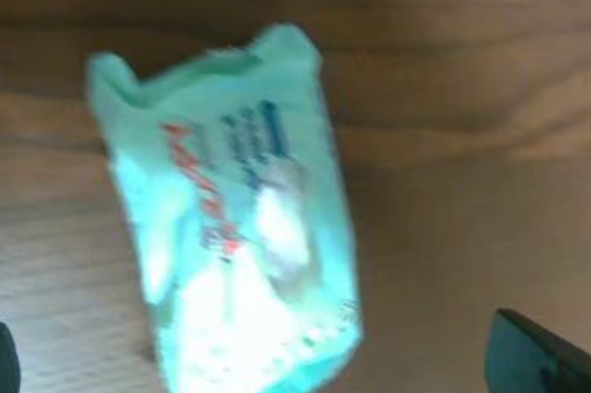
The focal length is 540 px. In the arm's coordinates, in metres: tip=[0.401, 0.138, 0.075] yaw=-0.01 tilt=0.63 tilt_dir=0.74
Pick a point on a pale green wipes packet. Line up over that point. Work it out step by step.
Pale green wipes packet: at (218, 134)
Where the gripper would land: (117, 276)
Offset right in the picture: about 0.018 m
Offset up in the picture: about 0.044 m
Picture right, in the arm's axes = (cos(yaw), sin(yaw)) = (cos(-0.01), sin(-0.01)) = (1.000, -0.010)
Picture up, in the arm's axes = (-sin(yaw), cos(yaw)) = (0.010, 1.000)
Move = offset right * picture right + offset up * picture up = 0.018 * (1.000, -0.010) + 0.044 * (0.010, 1.000) = (0.018, 0.044) m
Target = tip + move = (0.401, 0.138) + (0.018, 0.044) = (0.419, 0.182) m
Distance to move = sqrt(0.018^2 + 0.044^2) = 0.048 m
Already lined up (within 0.02 m)? 0.048 >= 0.02, so no
